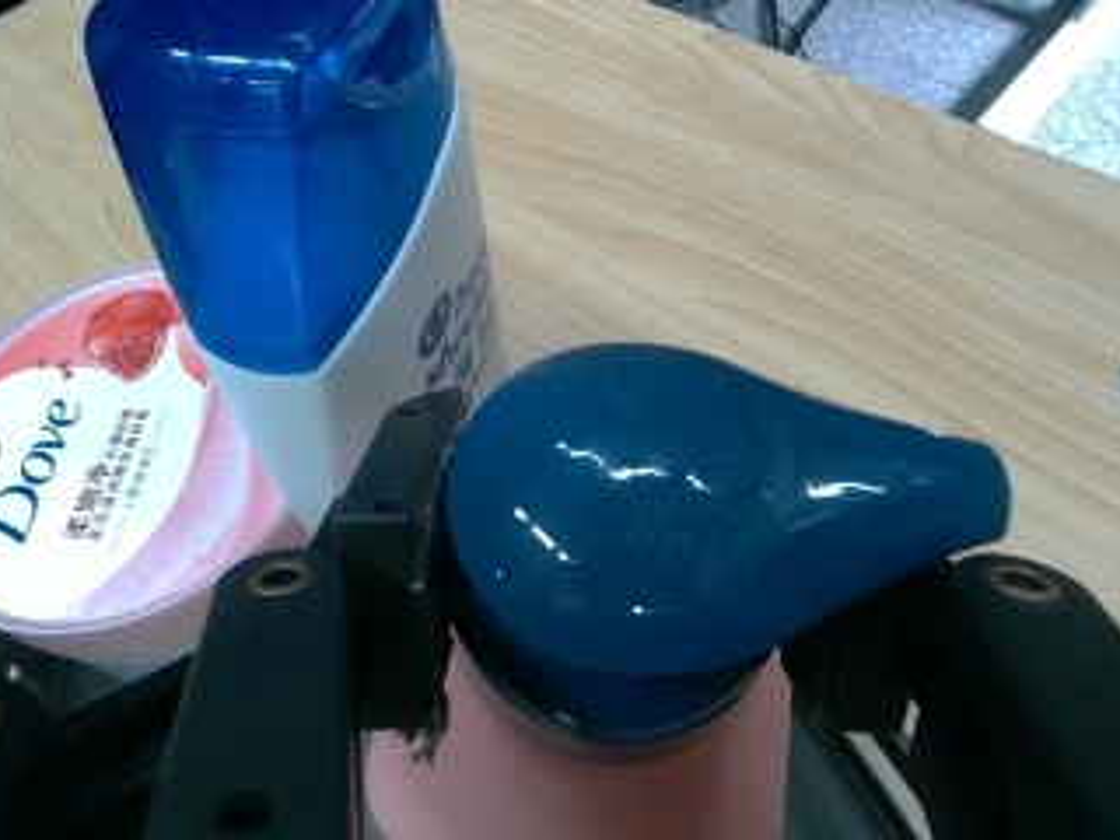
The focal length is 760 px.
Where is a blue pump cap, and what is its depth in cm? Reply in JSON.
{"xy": [663, 509], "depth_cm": 6.8}
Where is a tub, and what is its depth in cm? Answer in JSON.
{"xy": [75, 474], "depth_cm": 16.3}
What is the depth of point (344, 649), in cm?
6.3
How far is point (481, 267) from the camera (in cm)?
12.5
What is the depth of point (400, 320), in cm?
10.5
